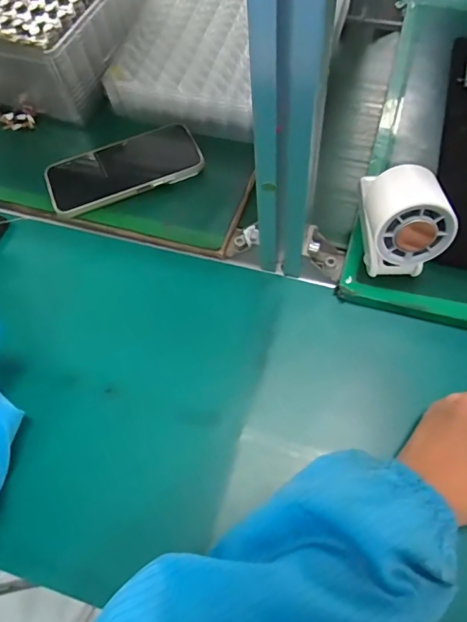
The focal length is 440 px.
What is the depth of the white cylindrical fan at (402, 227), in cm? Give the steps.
Edge pixels: (410, 163), (410, 276)
Physical size ≈ 9.7 cm
Size in pixels = 276 - 163 = 113 px
Depth = focal length · physical size / size in pixels = 440 · 9.7 / 113 = 37.8 cm
